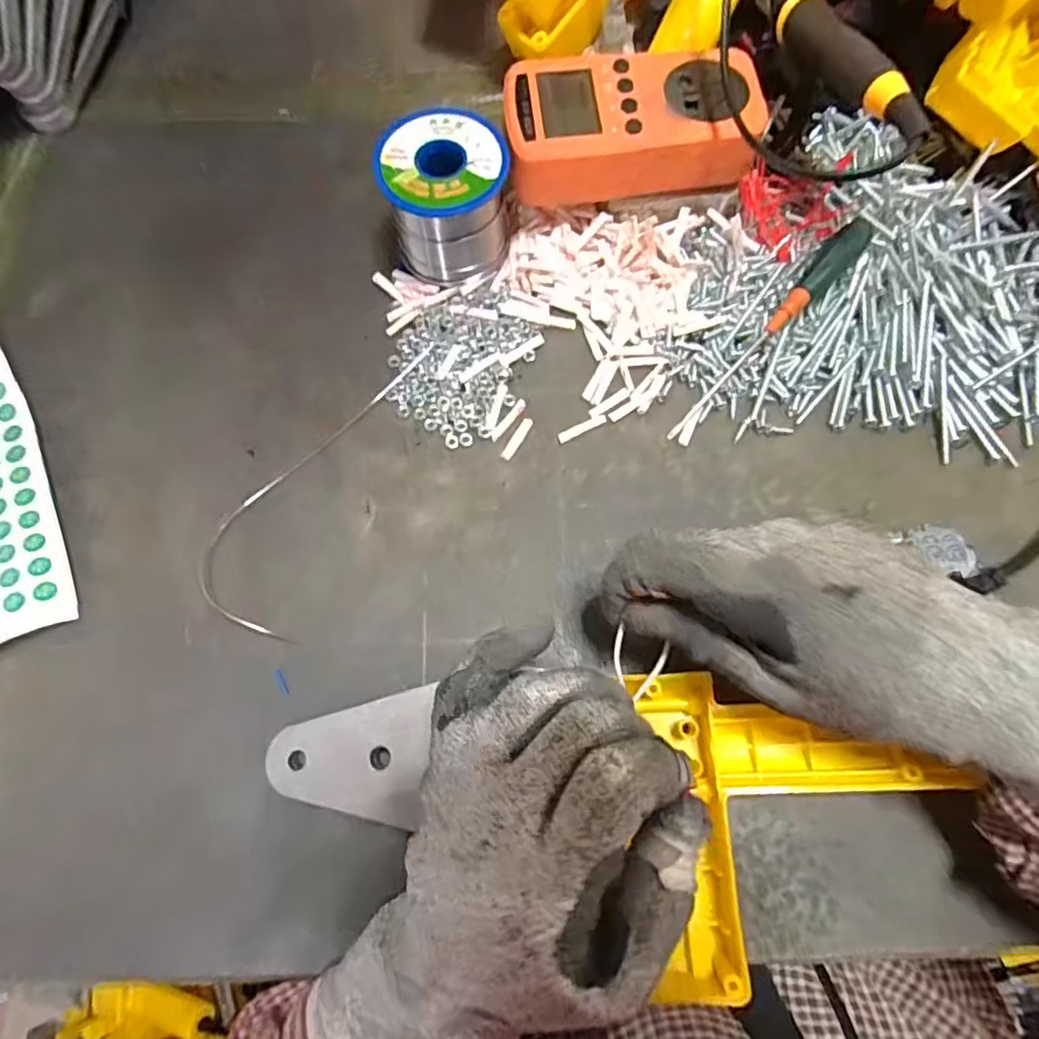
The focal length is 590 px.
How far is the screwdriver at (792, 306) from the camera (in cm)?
31.7
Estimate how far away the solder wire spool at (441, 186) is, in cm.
31.8
